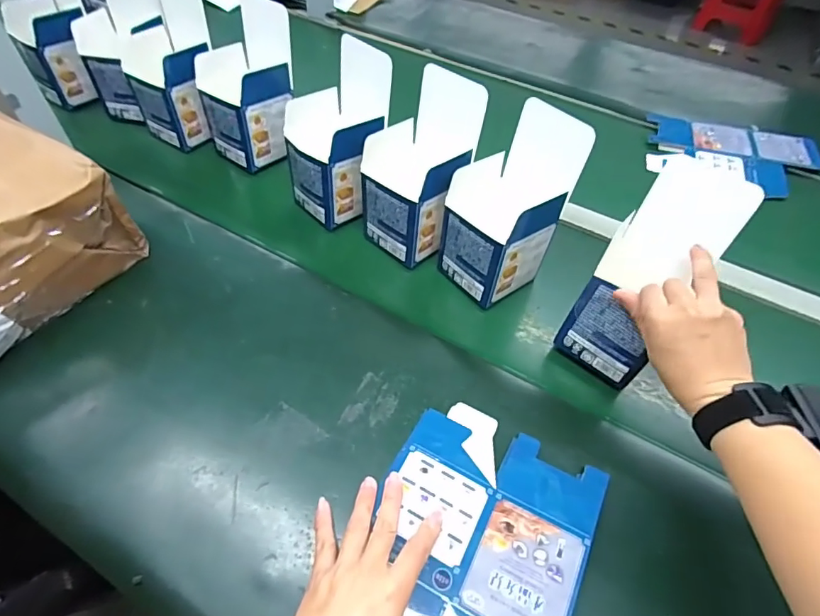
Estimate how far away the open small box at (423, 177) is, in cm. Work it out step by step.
Endpoints: (450, 71), (382, 250)
Physical size ≈ 20.8 cm
Size in the image = √((450 − 382)² + (250 − 71)²) = 191 px
Focal length ≈ 480 px
Depth = focal length × physical size ÷ size in the image = 480 × 20.8 ÷ 191 = 52.3 cm
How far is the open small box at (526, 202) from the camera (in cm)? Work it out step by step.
Endpoints: (550, 104), (466, 293)
Physical size ≈ 21.1 cm
Size in the image = √((550 − 466)² + (293 − 104)²) = 207 px
Depth = focal length × physical size ÷ size in the image = 480 × 21.1 ÷ 207 = 48.9 cm
